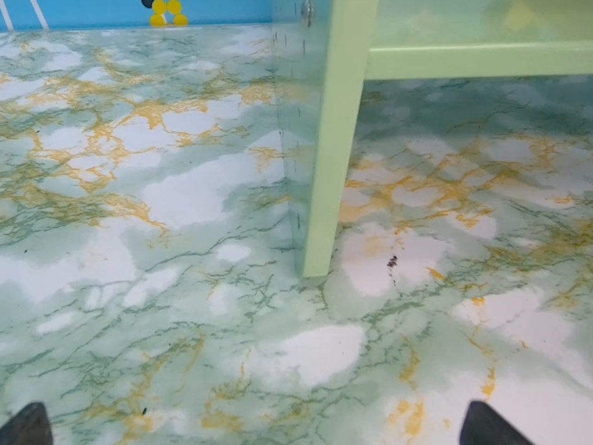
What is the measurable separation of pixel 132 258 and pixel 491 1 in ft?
0.632

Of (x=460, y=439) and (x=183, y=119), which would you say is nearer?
(x=460, y=439)

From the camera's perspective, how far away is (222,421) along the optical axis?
17.9 cm

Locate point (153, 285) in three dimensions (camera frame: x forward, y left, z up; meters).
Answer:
(0.212, 0.074, -0.029)

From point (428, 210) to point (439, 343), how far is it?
78 mm

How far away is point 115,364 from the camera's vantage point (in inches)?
7.37

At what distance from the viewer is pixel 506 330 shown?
216 millimetres

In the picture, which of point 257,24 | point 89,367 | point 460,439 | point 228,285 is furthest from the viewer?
point 257,24

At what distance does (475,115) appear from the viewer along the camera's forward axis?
1.040ft

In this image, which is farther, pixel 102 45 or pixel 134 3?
pixel 134 3

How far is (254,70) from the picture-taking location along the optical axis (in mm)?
333

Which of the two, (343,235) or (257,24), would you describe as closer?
(343,235)

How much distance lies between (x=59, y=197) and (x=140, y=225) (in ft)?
0.188

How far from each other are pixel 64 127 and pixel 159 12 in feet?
0.596

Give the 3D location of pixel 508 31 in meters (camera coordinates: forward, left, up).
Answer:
(0.133, -0.064, 0.055)

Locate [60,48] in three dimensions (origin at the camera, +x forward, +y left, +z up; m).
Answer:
(0.337, 0.208, 0.144)

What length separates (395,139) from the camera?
0.966ft

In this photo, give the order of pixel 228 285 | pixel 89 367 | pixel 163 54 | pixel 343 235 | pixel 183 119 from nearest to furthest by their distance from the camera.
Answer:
pixel 89 367, pixel 228 285, pixel 343 235, pixel 183 119, pixel 163 54

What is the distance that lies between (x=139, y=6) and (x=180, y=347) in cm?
33.7

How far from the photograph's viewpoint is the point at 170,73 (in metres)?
0.324

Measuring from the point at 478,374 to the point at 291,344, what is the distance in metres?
0.083

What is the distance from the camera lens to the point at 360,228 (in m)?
0.246

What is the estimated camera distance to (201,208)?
0.245m
